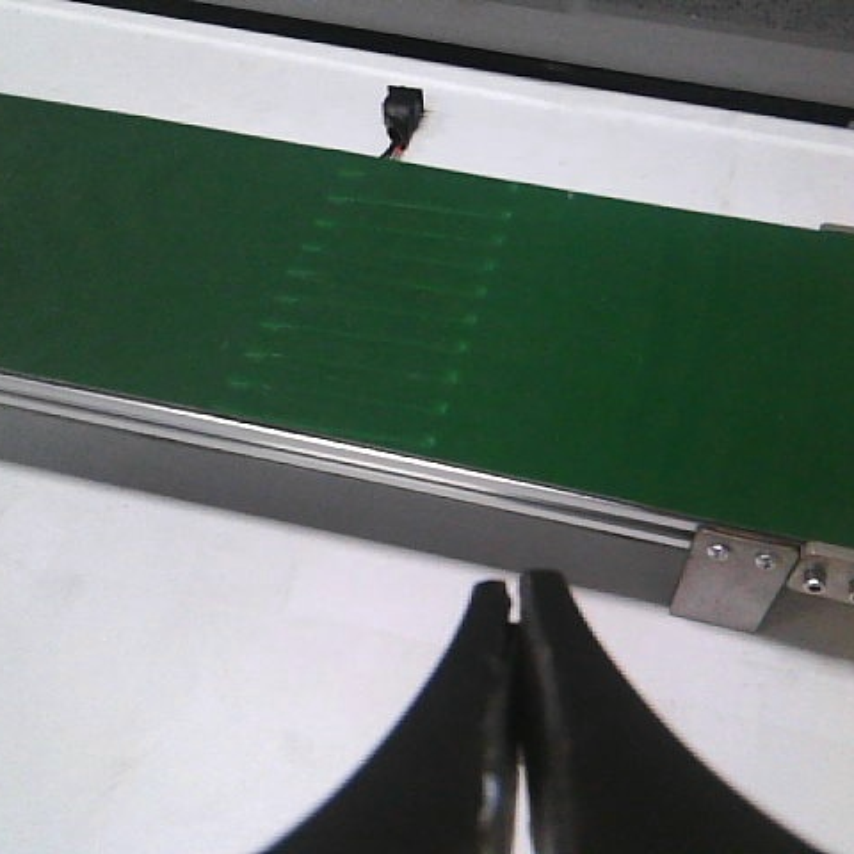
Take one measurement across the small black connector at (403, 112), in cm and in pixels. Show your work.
Physical size ≈ 3.8 cm
Endpoints: (403, 88), (403, 150)
Size in the image = 150 - 88 = 62 px
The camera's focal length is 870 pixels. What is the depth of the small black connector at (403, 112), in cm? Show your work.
Depth = focal length × physical size / size in the image = 870 × 3.8 / 62 = 53.3 cm
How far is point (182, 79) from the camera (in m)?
0.543
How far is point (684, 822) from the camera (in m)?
0.063
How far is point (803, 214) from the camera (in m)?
0.476
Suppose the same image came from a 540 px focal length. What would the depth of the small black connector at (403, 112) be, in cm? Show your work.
Depth = focal length × physical size / size in the image = 540 × 3.8 / 62 = 33.1 cm
